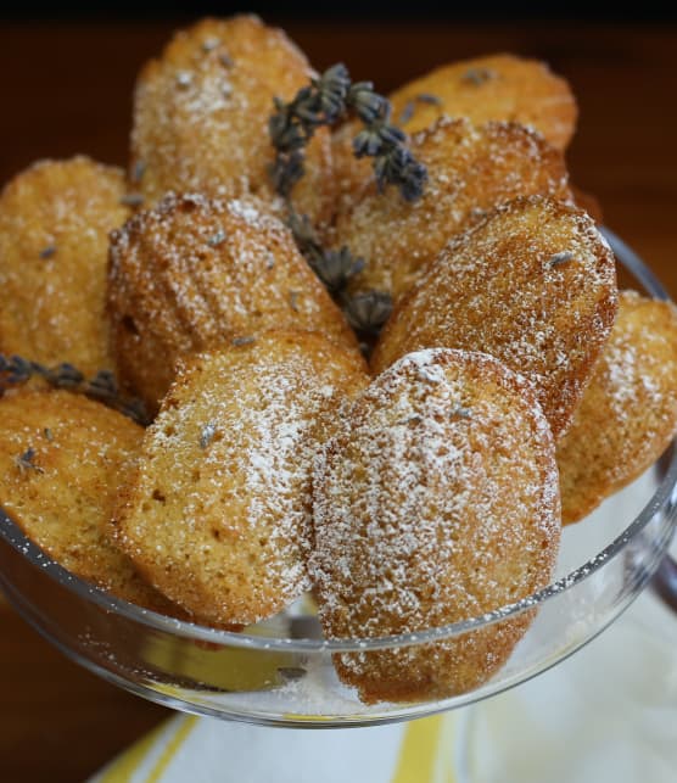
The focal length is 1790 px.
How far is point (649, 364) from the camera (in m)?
0.389
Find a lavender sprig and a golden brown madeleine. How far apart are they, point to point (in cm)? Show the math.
Lavender sprig: at (328, 112), depth ≈ 40.4 cm
Golden brown madeleine: at (434, 521), depth ≈ 33.6 cm
Difference in the image plane ≈ 9.0 cm
Depth difference = 40.4 − 33.6 = 6.8 cm
Total distance = √(difference in the image plane² + depth difference²) = √(9.0² + 6.8²) = 11.3 cm
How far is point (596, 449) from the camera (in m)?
0.385
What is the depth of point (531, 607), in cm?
33.2
